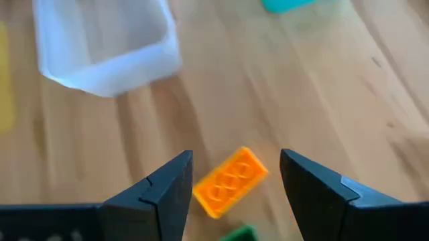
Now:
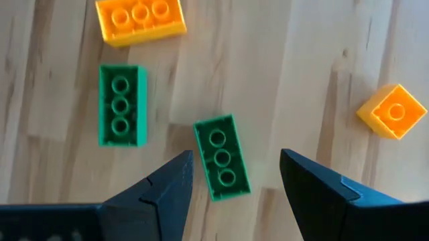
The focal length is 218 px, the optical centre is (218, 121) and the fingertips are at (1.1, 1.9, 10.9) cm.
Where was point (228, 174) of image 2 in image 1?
out of view
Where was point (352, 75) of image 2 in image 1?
[409, 139]
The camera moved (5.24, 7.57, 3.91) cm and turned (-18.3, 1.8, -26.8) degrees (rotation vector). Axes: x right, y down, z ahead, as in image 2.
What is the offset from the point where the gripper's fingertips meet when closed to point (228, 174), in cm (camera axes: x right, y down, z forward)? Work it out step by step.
In image 1: out of view, so can't triangulate
Estimated depth ≈ 17.3 cm
Right of the camera = (x - centre x) × depth / focal length = (228 - 218) × 17.3 / 218 = 0.8 cm
Down from the camera = (y - centre y) × depth / focal length = (174 - 121) × 17.3 / 218 = 4.2 cm
Offset = (right, down, depth) - fingertips = (0.8, 4.2, 17.3) - (1.1, 1.9, 10.9) = (-0.3, 2.3, 6.4) cm
If I closed now, would that point be between the fingertips? no
